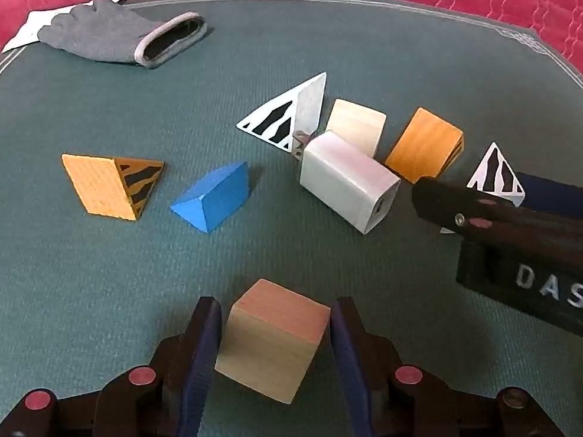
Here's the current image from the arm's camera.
Q: Would you mind estimating how wide the pale wooden cube is?
A: ~3.0 centimeters
Q: Which one is farther, camera-wise: the blue wedge or the grey glove?
A: the grey glove
Q: Along the viewing direction, how far away is the pale wooden cube?
A: ~10.9 centimeters
